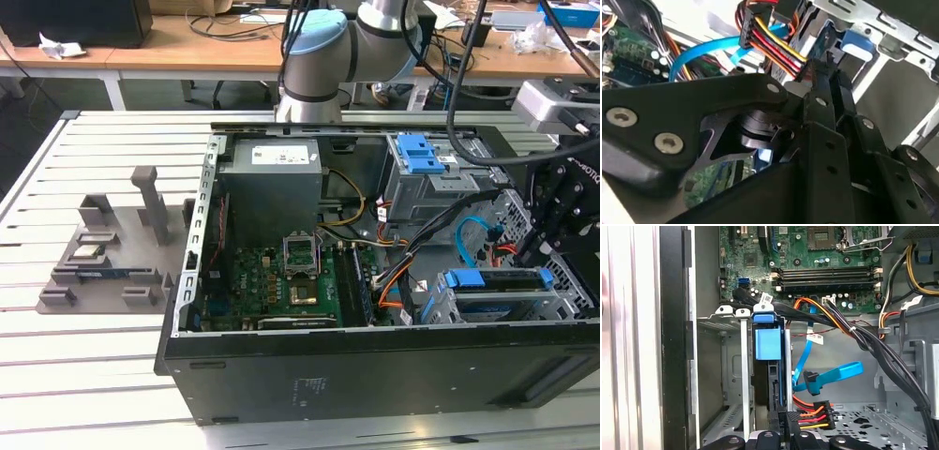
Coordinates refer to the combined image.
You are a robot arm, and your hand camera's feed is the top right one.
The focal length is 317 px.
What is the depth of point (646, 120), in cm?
7.3
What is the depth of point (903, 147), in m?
0.12
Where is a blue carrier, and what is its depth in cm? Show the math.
Pixel: (850, 45)
Opposite edges: (842, 37), (873, 53)
Apparent size = sqrt((873 - 842)^2 + (53 - 37)^2) = 35 px
Actual size ≈ 1.8 cm
Distance = focal length * actual size / apparent size = 317 * 1.8 / 35 = 16.3 cm
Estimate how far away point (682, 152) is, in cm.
7.0
